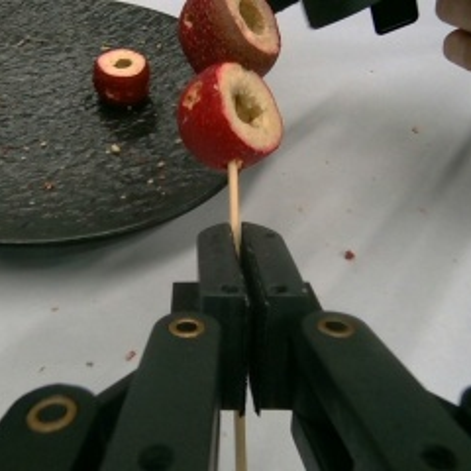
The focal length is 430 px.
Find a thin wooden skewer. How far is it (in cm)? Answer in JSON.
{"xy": [234, 165], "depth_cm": 10.0}
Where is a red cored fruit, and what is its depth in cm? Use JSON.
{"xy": [230, 126], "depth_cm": 9.2}
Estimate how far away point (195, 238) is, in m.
0.19
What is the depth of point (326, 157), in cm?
23.6
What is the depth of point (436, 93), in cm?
29.4
